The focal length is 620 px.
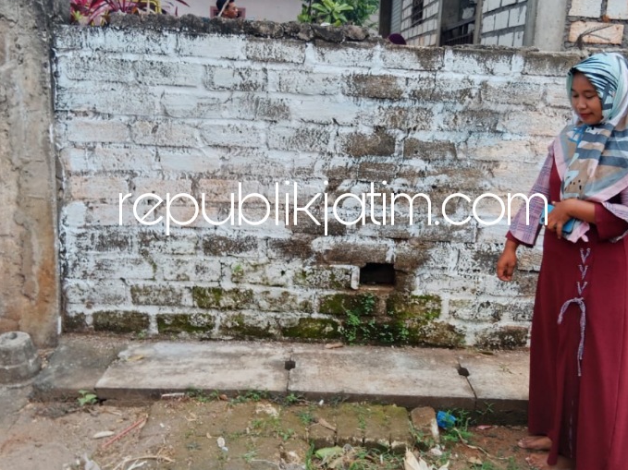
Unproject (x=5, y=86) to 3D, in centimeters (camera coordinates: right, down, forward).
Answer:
(-165, -80, 335)

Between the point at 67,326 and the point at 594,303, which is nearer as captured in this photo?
the point at 594,303

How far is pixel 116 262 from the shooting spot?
3.70 metres

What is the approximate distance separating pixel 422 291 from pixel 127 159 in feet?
6.19

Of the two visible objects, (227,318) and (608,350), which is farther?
(227,318)

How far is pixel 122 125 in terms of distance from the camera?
351 cm

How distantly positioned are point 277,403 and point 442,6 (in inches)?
204

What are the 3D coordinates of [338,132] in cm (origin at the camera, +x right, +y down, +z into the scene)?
(14, -59, 352)

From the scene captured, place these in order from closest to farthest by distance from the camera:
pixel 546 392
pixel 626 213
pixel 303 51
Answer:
pixel 626 213
pixel 546 392
pixel 303 51

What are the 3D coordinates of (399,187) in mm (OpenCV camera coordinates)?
(498, -276, 3593)

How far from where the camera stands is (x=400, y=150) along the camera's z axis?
3544 millimetres

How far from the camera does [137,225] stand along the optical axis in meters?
3.64

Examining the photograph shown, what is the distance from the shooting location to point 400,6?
10.5 metres

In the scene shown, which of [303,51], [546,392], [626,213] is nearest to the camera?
[626,213]

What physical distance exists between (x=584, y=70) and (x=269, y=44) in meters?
1.74

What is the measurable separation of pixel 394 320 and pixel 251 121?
57.5 inches

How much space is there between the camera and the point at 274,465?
274cm

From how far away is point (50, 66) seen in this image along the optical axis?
3409 mm

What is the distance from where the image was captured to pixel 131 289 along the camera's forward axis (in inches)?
147

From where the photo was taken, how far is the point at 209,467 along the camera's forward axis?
2.73m

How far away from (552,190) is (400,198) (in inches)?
42.7

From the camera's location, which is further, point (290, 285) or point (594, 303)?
point (290, 285)

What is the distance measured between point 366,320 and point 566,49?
8.02ft
